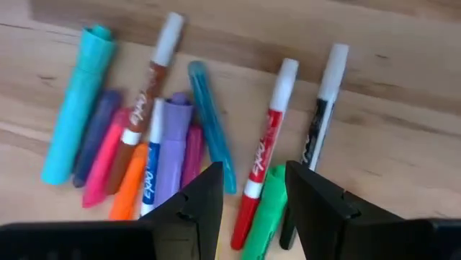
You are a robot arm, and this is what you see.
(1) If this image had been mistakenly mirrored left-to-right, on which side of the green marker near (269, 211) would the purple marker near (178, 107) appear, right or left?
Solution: right
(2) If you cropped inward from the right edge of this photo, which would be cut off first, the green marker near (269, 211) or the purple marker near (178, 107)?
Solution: the green marker
